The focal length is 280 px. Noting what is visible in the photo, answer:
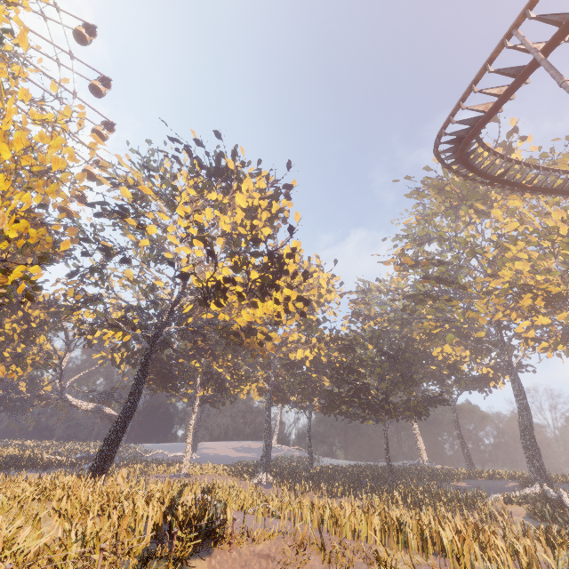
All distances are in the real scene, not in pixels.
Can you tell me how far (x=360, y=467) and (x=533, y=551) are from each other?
36928mm

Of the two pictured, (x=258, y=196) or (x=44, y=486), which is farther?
(x=258, y=196)

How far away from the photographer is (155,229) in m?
19.3

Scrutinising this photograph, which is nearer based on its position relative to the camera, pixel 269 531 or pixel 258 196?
pixel 269 531

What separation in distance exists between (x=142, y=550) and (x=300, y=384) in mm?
35085

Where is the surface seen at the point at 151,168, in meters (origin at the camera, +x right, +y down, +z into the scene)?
(-10.91, -9.52, 23.34)

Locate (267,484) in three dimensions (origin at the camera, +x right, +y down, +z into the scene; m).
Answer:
(-2.18, 25.24, 35.81)

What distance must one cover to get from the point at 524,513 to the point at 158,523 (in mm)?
27460

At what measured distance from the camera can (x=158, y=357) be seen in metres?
42.2

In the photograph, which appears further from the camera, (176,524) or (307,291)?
(307,291)

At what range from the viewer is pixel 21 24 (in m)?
11.2

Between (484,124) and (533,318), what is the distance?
25.0 meters

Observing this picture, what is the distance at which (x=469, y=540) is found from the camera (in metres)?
9.34

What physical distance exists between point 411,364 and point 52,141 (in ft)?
125

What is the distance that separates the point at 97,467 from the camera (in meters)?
17.8

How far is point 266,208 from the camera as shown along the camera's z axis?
3152 centimetres

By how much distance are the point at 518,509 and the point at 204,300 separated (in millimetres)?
30428

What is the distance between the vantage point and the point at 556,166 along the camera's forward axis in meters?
26.9

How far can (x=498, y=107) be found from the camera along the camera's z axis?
12.0 m

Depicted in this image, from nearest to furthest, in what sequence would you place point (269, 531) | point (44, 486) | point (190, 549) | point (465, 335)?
point (190, 549) < point (269, 531) < point (44, 486) < point (465, 335)

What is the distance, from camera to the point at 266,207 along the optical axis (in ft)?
103

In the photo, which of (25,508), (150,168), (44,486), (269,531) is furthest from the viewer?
(150,168)

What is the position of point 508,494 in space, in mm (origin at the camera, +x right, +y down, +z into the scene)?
(20705, 19470, 26344)
